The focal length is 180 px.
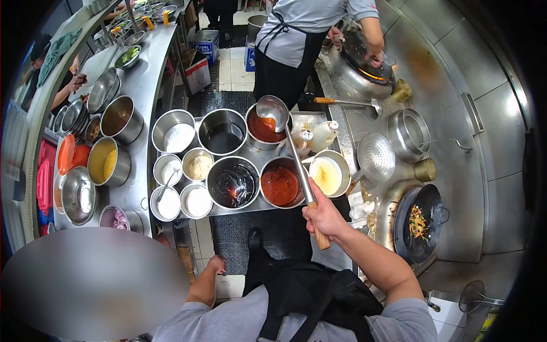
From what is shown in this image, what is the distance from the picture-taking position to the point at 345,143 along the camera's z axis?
0.78 m

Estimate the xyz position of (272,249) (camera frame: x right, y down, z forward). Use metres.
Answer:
(0.021, 0.630, 1.350)

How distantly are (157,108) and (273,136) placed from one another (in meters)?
0.81

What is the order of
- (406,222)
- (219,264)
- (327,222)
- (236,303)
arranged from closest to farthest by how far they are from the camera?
(236,303), (327,222), (219,264), (406,222)

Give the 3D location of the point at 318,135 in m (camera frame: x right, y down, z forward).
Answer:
(0.170, -0.132, 0.582)

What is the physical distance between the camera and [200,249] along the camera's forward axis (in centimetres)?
128.9

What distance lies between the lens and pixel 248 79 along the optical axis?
1675mm

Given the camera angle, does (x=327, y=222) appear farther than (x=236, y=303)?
Yes

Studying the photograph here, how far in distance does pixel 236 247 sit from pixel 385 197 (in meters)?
1.17

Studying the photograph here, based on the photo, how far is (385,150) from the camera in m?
0.80

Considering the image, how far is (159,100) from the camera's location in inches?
35.41

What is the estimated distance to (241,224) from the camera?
1.38 metres

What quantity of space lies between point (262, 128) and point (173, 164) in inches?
15.07

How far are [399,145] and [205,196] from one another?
3.762 feet

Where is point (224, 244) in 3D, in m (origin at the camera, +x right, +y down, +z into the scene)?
(-0.368, 0.585, 1.315)

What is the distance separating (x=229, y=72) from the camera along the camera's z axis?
1.65 m

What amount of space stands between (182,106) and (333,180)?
1.31 metres

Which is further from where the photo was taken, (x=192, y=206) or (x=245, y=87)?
(x=245, y=87)

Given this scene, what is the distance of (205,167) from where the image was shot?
65.0cm

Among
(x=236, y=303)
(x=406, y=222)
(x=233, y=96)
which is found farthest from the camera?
(x=233, y=96)

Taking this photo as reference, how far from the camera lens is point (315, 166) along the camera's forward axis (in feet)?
2.24

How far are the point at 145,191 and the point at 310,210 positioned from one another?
1.851 feet

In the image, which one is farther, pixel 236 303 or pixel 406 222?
pixel 406 222
